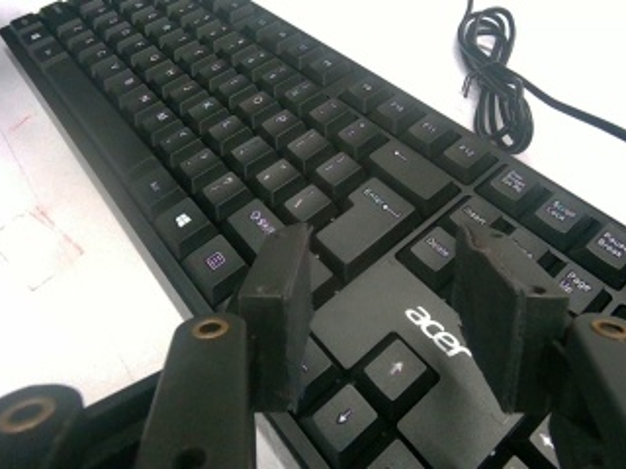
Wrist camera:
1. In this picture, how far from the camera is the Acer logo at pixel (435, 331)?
Roughly 12.6 cm
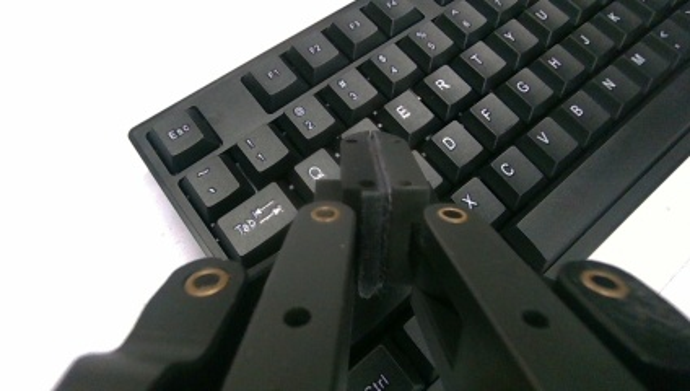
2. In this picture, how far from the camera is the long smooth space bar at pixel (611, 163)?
Roughly 11.9 cm
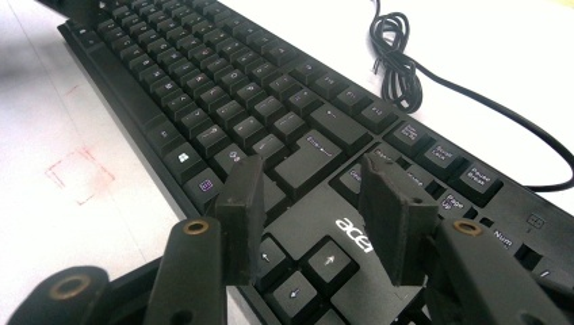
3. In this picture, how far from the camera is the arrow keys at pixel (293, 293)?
Roughly 11.4 cm
